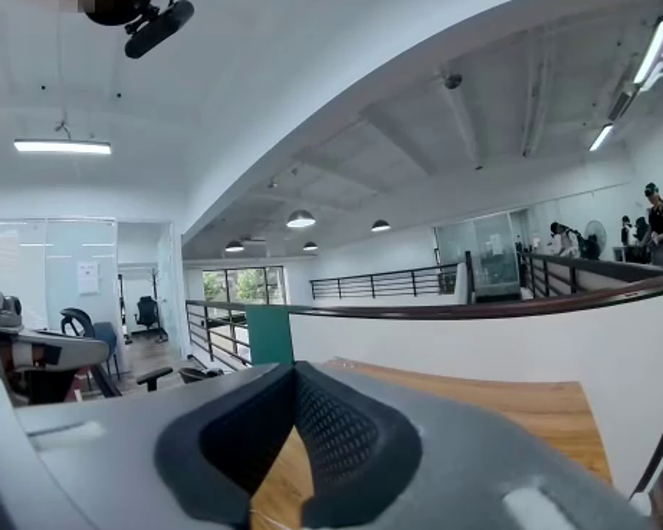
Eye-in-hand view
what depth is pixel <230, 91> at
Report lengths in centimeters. 185.3 cm
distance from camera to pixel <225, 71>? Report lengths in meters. 1.814 m
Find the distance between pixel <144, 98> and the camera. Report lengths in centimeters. 169.0 cm
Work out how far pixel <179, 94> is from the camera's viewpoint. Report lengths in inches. 74.3 in
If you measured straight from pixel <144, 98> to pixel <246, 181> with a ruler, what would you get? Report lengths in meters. 2.053 m
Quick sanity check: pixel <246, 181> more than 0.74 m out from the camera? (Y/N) Y
